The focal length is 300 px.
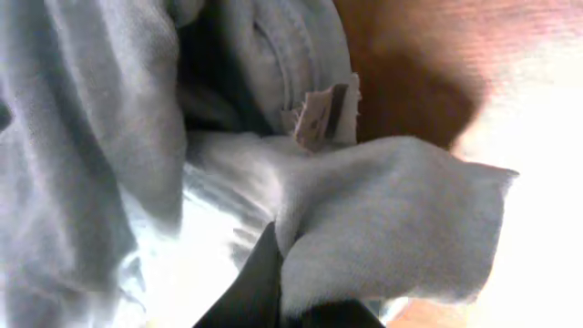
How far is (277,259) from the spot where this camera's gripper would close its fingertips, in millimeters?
23

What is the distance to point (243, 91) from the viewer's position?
3.56 inches

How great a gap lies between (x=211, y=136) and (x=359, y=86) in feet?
0.161

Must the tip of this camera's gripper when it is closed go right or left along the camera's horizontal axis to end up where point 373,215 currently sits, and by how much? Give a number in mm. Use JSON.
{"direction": "right", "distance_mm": 21}

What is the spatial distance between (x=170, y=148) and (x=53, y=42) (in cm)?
4.1

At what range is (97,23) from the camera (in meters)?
0.074

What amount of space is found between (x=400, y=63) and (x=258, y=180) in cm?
5.1

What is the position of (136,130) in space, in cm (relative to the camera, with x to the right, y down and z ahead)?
(-4.2, -0.9, 8.1)

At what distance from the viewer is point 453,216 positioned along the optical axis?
7.6cm

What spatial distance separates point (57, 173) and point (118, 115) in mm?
27

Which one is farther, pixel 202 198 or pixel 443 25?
pixel 202 198

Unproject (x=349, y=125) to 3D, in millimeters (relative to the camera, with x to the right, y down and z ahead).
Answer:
(18, -11, 88)

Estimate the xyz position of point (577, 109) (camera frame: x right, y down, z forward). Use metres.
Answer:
(0.067, -0.012, 0.068)

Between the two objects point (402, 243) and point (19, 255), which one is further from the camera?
point (19, 255)

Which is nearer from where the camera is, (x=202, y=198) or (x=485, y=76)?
(x=485, y=76)

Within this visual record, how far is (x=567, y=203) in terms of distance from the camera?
82 mm

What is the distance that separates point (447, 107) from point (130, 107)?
85 millimetres

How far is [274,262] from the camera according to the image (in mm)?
73

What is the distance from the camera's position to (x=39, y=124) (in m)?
0.082

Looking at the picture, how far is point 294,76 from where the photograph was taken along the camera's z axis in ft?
0.273

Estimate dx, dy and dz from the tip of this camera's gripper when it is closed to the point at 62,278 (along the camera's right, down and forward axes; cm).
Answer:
(-7.4, 0.3, 0.1)

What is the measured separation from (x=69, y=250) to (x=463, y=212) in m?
0.115

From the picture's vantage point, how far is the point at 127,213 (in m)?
0.096

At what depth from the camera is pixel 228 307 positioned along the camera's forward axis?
5.6 centimetres
